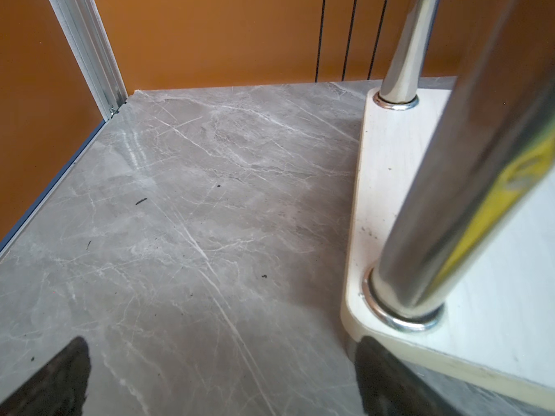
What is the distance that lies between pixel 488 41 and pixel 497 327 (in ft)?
0.339

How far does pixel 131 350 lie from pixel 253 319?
0.268 ft

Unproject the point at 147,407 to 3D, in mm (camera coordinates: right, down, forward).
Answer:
(-75, 107, 151)

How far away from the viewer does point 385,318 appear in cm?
12.2

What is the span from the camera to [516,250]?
0.147m

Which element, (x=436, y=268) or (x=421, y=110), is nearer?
(x=436, y=268)

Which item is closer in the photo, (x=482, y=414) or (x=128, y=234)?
(x=482, y=414)

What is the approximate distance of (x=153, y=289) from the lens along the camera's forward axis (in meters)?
0.196

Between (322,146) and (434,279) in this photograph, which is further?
(322,146)

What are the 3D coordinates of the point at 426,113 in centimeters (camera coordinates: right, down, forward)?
(10.4, -6.5, 22.3)

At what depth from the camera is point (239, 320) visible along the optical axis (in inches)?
7.31

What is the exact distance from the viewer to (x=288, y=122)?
34.0cm

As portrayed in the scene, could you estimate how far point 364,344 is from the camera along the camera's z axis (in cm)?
9.9

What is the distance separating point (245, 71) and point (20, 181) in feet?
1.117

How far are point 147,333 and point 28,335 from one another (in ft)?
0.290

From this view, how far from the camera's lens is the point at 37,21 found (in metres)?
0.288

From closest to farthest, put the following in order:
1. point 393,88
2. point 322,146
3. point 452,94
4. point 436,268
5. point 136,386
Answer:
1. point 452,94
2. point 436,268
3. point 136,386
4. point 393,88
5. point 322,146

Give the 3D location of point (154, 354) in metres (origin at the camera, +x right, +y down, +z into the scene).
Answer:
(-0.079, 0.088, 0.169)

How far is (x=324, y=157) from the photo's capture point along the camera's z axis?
296 millimetres

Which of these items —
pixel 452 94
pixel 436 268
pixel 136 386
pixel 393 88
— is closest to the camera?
pixel 452 94

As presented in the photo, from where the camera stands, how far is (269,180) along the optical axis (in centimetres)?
27.4

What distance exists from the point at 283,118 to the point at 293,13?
142mm

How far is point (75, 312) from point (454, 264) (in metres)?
0.225
